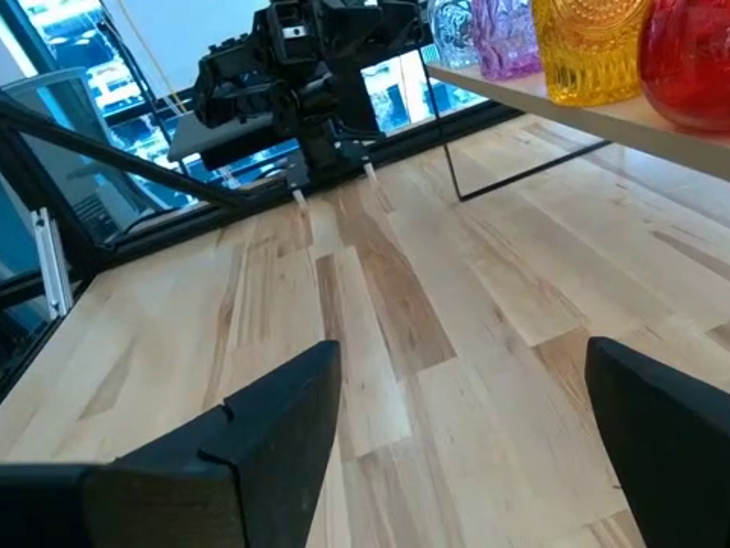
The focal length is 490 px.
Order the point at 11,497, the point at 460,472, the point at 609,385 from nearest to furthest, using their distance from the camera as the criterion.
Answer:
1. the point at 11,497
2. the point at 609,385
3. the point at 460,472

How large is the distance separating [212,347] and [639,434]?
41.7cm

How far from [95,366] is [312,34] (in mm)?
390

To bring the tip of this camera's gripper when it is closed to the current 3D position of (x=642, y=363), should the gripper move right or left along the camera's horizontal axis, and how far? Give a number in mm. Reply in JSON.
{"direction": "right", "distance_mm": 28}

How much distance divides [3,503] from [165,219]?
836 mm

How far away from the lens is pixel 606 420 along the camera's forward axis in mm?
91

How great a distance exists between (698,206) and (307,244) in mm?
394

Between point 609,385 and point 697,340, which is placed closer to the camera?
point 609,385

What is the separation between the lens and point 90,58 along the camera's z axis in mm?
3206

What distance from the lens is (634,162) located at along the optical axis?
0.474 m

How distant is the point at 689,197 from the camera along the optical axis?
1.269 feet

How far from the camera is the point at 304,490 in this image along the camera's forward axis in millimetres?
84

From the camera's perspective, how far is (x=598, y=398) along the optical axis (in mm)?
94

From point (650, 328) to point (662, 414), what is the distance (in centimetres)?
24.8

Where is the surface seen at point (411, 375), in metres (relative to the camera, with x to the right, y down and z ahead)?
(0.032, 0.067, 0.327)

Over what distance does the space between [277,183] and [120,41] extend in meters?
2.991

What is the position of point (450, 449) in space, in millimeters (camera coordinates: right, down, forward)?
(47, 96, 266)

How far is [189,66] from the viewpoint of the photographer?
313.2 cm

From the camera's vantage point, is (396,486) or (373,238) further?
(373,238)

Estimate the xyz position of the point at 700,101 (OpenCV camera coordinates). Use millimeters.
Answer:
(106, -55, 144)

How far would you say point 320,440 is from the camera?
90 millimetres

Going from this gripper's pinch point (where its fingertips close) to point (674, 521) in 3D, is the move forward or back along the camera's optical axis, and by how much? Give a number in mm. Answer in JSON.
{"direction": "back", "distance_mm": 37}

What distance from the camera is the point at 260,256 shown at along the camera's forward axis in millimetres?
596

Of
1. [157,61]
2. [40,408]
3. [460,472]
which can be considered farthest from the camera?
[157,61]

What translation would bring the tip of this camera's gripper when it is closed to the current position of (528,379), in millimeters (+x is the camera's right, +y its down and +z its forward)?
(76, 45, 180)

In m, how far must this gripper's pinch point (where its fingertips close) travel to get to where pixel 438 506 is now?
0.164
